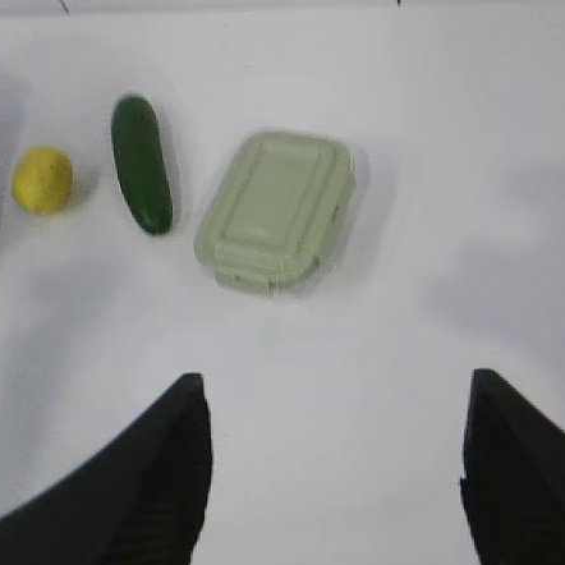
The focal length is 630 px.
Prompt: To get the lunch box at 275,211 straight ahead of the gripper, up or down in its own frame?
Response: down

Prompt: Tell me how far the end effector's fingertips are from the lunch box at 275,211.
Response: 38.3 centimeters

